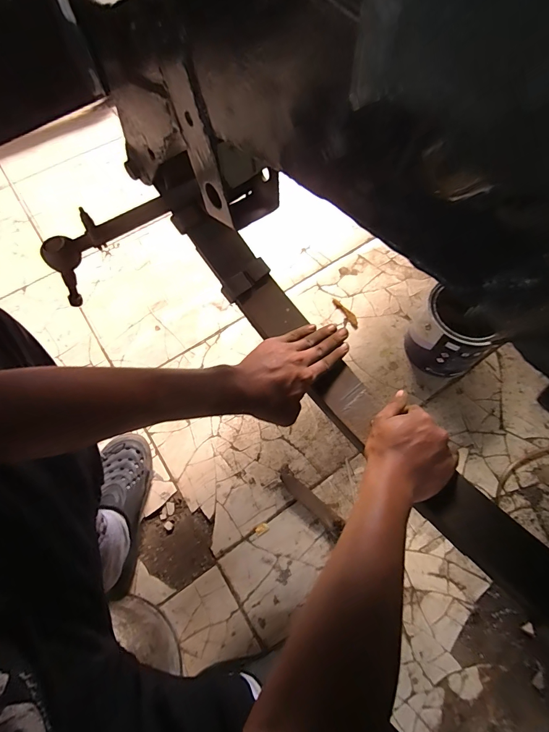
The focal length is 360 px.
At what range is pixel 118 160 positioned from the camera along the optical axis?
3.546 ft

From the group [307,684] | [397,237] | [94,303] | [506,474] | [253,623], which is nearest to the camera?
[397,237]

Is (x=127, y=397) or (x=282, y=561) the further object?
(x=282, y=561)

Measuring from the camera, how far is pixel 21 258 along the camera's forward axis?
93.2 cm

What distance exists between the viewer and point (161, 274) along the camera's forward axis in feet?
2.964

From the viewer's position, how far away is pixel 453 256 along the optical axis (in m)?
0.188

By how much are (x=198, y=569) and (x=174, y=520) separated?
0.095 metres

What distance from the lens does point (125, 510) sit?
600 mm

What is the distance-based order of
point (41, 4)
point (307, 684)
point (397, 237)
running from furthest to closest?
point (41, 4)
point (307, 684)
point (397, 237)

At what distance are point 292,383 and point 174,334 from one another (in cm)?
48.2

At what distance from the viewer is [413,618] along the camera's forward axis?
585 millimetres

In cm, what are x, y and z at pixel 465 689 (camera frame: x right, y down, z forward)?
(29.3, 49.7, 54.9)

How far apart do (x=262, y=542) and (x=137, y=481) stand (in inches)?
9.85

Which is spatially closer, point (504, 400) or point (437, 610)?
point (437, 610)

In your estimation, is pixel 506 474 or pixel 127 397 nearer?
pixel 127 397

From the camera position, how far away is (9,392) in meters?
0.299

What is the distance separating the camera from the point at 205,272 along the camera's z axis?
882 millimetres

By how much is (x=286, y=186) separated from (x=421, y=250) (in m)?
0.723

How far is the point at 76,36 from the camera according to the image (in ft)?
1.120

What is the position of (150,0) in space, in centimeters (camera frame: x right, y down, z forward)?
(-8.3, -24.4, 23.8)

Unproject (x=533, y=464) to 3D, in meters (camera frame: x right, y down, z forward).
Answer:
(0.489, 0.186, 0.672)

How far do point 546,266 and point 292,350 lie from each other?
1.029ft

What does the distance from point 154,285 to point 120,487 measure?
1.601ft
